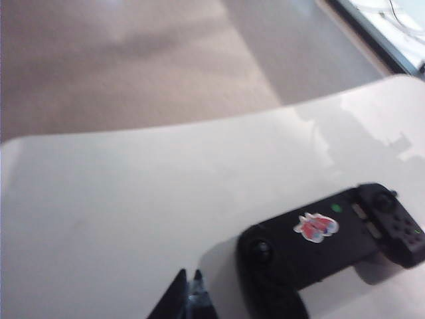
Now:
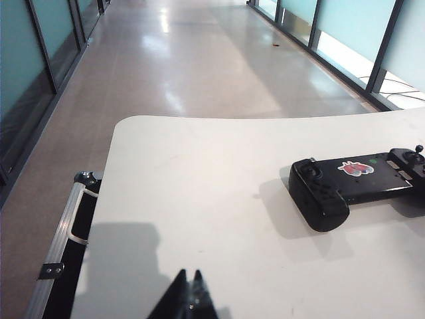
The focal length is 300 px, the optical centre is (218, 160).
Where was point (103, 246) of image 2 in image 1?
out of view
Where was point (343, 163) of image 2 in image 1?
[301, 219]
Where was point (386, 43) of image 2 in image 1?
out of view
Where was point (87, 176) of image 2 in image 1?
out of view
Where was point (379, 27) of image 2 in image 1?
out of view
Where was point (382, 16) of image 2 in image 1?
out of view
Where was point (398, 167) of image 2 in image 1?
[365, 216]
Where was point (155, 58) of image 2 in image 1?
out of view
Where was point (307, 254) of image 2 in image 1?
out of view
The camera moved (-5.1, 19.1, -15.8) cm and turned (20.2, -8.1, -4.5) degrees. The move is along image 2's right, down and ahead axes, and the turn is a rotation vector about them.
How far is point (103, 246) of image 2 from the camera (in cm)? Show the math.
Same point in image 1: out of view, so can't triangulate
Depth by eye ~ 35.1 cm
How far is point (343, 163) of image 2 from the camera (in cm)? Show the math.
Same point in image 1: (301, 219)
Lens distortion: small
With the camera's turn undone = (301, 219) rotated by (-20.2, 8.1, 4.5) degrees = (356, 360)
Disparity in y = 360 - 163 = 197 px
Pixels from centre = 360 - 160 = 200 px
Depth = (focal length * move down - pixels from centre * move ahead) / disparity = (300 * 19.1 - 200 * (-15.8)) / 197 = (5730 - (-3160)) / 197 = 8890 / 197 = 45.1 cm
